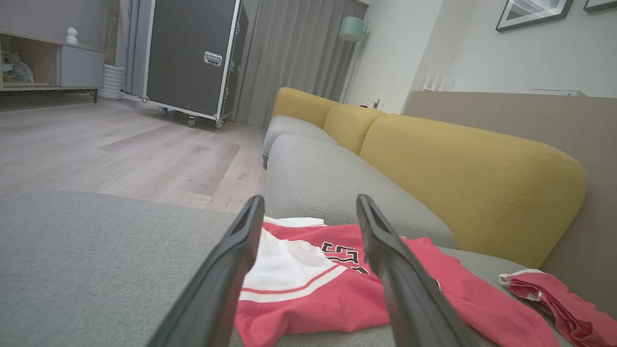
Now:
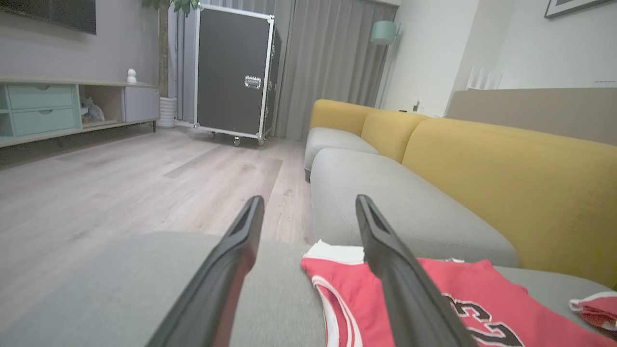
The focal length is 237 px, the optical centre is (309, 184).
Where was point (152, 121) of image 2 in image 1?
[93, 90]
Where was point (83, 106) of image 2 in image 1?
[6, 62]
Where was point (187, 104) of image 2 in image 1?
[137, 76]
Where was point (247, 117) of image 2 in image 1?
[204, 96]
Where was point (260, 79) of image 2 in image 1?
[221, 56]
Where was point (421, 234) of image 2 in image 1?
hidden
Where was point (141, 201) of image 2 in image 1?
[67, 173]
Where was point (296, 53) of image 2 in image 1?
[263, 36]
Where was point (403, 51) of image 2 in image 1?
[369, 50]
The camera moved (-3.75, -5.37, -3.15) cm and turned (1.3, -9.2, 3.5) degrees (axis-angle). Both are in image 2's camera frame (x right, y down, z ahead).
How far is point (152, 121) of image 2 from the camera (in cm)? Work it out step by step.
Match in image 1: (93, 90)
Lens distortion: too large to triangulate
Estimated depth: about 246.6 cm
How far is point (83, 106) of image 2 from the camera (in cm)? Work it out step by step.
Match in image 1: (6, 62)
Lens distortion: too large to triangulate
Estimated depth: about 182.6 cm
